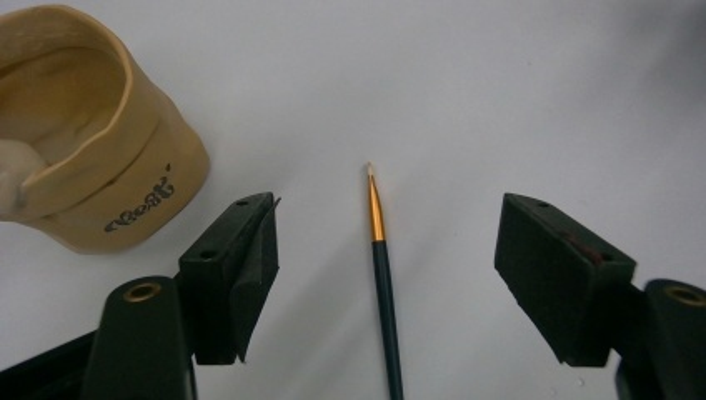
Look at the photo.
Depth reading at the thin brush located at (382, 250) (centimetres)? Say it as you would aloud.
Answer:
eighteen centimetres
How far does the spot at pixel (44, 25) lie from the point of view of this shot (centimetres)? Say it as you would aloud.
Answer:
fourteen centimetres
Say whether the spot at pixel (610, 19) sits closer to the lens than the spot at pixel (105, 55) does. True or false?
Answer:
false
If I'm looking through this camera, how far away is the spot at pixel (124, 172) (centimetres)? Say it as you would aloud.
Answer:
fourteen centimetres
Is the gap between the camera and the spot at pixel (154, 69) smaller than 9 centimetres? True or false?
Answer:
false
